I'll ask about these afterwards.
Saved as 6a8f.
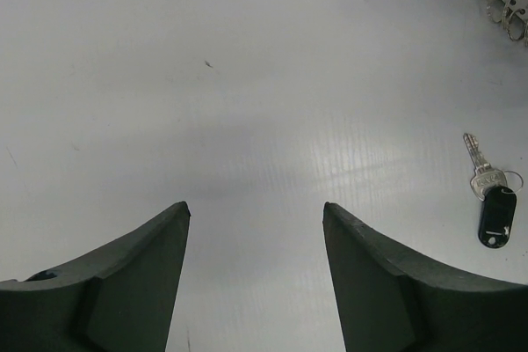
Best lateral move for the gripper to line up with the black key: right.
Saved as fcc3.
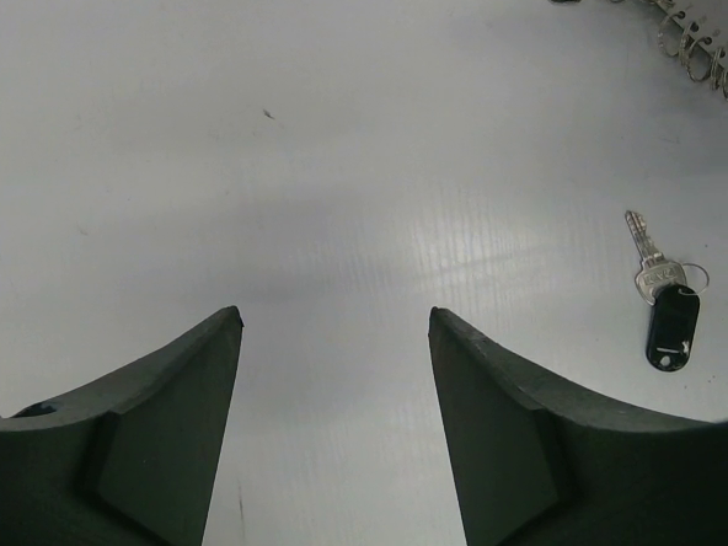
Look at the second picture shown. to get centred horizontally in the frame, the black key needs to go left.
